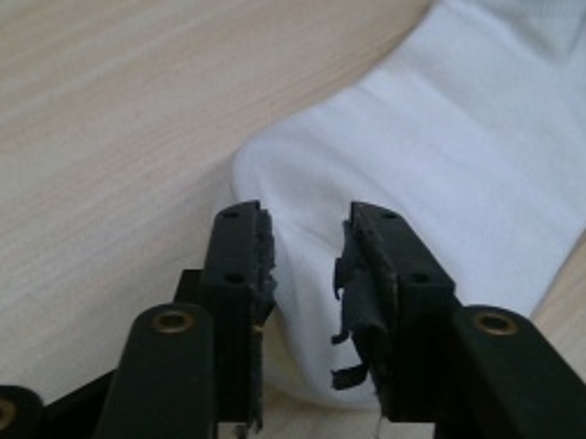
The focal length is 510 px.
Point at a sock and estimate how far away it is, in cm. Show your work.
Location: (489, 133)
Edges: (374, 71), (544, 292)
Span in the image = √((544 − 374)² + (292 − 71)²) = 279 px
True span ≈ 8.6 cm
Distance from the camera = focal length × true span ÷ span in the image = 510 × 8.6 ÷ 279 = 15.7 cm
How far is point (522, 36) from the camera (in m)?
0.18
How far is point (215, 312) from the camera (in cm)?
7.4
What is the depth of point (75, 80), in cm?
15.0
